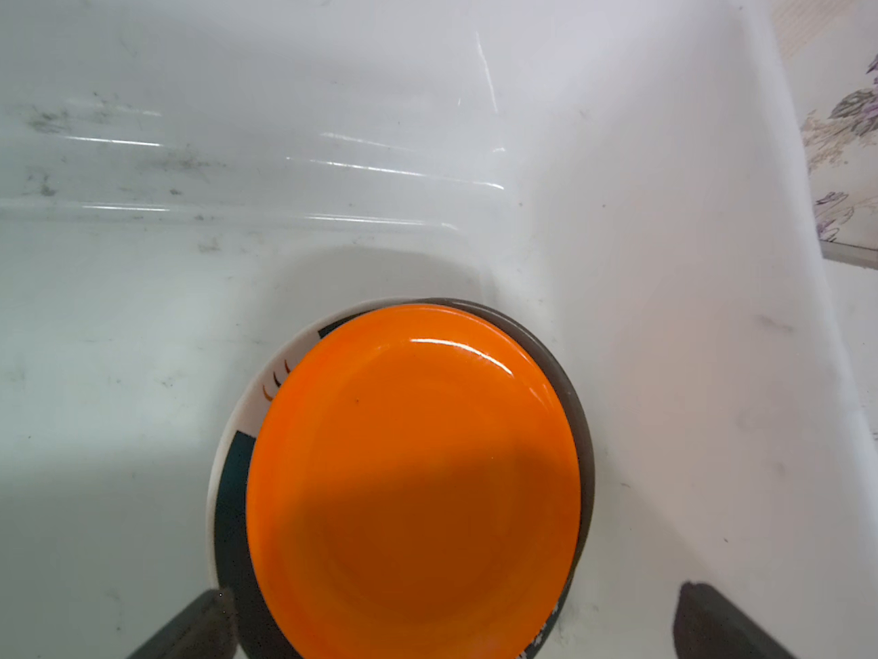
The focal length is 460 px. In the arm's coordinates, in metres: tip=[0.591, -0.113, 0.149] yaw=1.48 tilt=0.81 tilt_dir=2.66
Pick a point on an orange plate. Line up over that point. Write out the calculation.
Orange plate: at (412, 502)
Where the gripper would land: (367, 549)
Error right in the image ~ 0.020 m
Error up in the image ~ 0.017 m
Image right, in the arm's axes = (cos(yaw), sin(yaw)) = (cos(1.48), sin(1.48)) = (0.091, 0.996)
Image up, in the arm's axes = (-sin(yaw), cos(yaw)) = (-0.996, 0.091)
Move = error right * image right + error up * image up = 0.020 * (0.091, 0.996) + 0.017 * (-0.996, 0.091) = (-0.015, 0.021) m
Target = tip + move = (0.591, -0.113) + (-0.015, 0.021) = (0.576, -0.092) m
Length of the move = sqrt((-0.015)**2 + 0.021**2) = 0.026 m
Lined up already (within 0.02 m)? 0.026 >= 0.02, so no
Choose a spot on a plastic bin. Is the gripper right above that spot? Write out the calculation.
Plastic bin: at (662, 232)
Where the gripper would land: (367, 549)
Error right in the image ~ 0.113 m
Error up in the image ~ 0.124 m
Image right, in the arm's axes = (cos(yaw), sin(yaw)) = (cos(1.48), sin(1.48)) = (0.091, 0.996)
Image up, in the arm's axes = (-sin(yaw), cos(yaw)) = (-0.996, 0.091)
Move = error right * image right + error up * image up = 0.113 * (0.091, 0.996) + 0.124 * (-0.996, 0.091) = (-0.113, 0.124) m
Target = tip + move = (0.591, -0.113) + (-0.113, 0.124) = (0.478, 0.011) m
Length of the move = sqrt((-0.113)**2 + 0.124**2) = 0.168 m
Lined up (within 0.02 m)? 0.168 >= 0.02, so no
